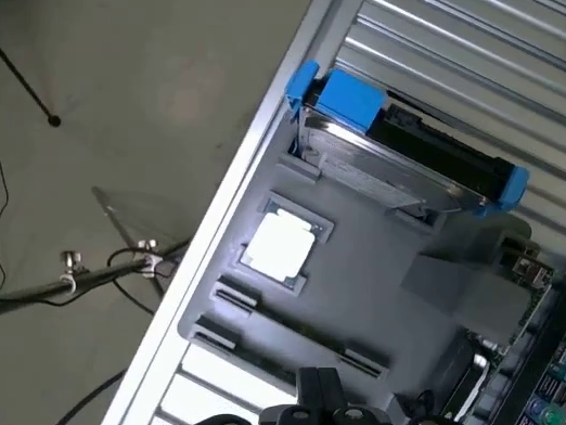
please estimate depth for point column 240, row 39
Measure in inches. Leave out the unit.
48.2
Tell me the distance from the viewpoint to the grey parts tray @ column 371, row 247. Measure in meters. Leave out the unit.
0.336
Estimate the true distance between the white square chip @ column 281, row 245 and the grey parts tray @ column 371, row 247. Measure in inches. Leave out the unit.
2.8
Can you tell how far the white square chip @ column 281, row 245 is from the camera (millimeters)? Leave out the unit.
325
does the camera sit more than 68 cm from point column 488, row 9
no
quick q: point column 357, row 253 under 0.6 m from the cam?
yes
